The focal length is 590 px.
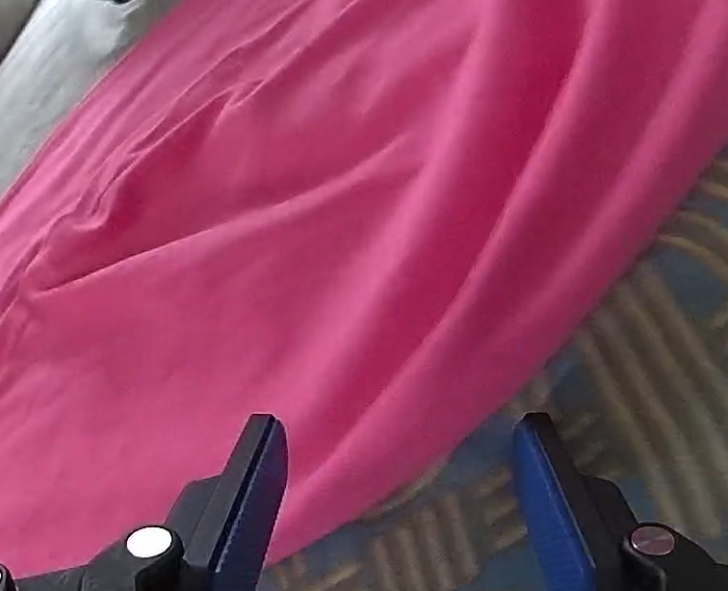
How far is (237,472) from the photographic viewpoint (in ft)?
0.32

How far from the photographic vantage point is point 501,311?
126mm

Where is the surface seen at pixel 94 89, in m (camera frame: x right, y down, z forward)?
(-0.202, -0.150, 0.390)

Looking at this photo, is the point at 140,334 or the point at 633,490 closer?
the point at 633,490

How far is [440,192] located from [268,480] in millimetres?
83

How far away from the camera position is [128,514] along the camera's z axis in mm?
178

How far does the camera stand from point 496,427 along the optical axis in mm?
131

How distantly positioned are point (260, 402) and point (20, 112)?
56.1cm

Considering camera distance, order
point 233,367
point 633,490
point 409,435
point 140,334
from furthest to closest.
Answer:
point 140,334 > point 233,367 > point 409,435 > point 633,490

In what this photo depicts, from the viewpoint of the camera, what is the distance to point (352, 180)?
0.18 metres

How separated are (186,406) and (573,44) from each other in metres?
0.16

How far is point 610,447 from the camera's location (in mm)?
113

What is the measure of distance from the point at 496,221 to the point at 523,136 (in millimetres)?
25

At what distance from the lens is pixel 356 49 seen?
20.1 cm

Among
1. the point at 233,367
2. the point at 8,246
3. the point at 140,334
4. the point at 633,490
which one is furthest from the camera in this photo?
the point at 8,246

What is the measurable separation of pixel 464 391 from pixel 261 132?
12.8cm

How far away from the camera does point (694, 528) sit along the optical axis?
0.316ft

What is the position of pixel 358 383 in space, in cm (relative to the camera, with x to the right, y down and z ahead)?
(-0.1, 2.1, 14.4)

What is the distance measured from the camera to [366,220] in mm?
167

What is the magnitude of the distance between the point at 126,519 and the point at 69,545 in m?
0.04

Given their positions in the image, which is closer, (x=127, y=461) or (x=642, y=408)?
(x=642, y=408)

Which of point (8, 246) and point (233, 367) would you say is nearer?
point (233, 367)

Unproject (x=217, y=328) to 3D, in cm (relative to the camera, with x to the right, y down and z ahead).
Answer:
(-4.6, 1.1, 18.3)
